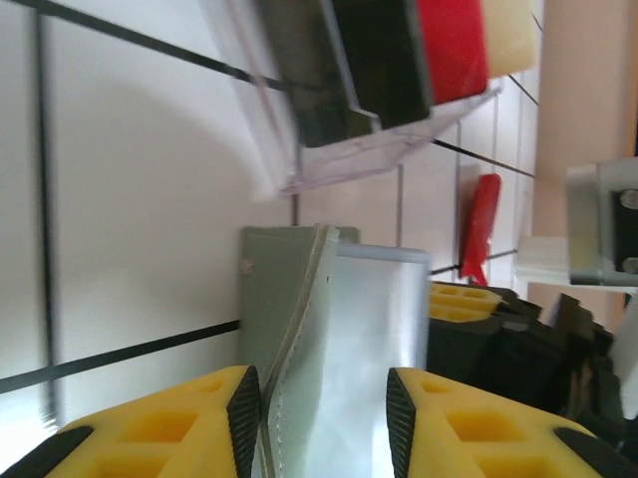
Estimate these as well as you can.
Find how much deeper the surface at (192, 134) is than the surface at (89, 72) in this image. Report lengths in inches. That's about 1.1 in.
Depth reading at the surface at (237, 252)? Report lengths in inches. 6.2 in, roughly.
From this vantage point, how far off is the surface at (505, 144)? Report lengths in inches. Depth: 17.3 in.
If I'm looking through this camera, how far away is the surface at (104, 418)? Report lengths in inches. That's 2.6 in.
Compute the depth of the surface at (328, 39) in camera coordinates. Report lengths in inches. 5.4 in or so.
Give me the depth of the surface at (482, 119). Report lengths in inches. Roughly 14.8 in.
